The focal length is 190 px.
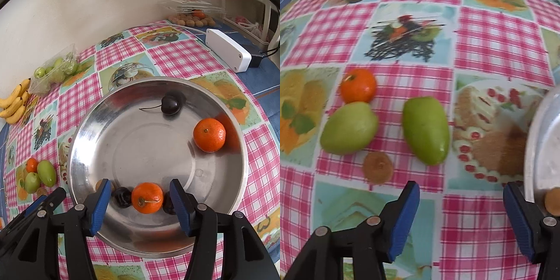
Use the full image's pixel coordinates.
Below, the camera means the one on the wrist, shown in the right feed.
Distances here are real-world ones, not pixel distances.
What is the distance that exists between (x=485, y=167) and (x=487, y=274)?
0.098 m

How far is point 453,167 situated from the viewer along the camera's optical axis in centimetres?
15.6

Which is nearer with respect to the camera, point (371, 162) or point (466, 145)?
point (371, 162)

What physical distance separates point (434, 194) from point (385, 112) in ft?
0.286

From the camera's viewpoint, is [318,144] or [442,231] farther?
[318,144]

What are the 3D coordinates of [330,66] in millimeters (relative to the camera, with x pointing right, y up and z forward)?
(-112, 85, 196)

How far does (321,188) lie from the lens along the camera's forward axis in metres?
0.156

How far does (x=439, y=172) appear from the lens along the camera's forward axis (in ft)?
0.509

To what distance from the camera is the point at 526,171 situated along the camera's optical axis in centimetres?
11.8

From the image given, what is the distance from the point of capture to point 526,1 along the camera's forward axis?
0.759 feet

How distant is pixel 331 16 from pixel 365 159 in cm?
24.7

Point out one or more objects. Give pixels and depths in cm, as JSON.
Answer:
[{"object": "tangerine", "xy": [358, 85], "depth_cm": 15.3}, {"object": "steel bowl", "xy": [532, 134], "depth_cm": 12.6}, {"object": "brown kiwi", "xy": [557, 201], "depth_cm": 12.2}]

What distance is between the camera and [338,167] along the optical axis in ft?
0.527

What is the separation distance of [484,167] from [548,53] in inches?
7.37

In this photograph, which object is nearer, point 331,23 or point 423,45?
point 423,45

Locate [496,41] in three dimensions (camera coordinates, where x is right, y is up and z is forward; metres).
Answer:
(0.091, 0.124, 0.195)

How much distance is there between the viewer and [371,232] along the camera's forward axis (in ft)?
0.238

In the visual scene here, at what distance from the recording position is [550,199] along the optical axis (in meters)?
0.126
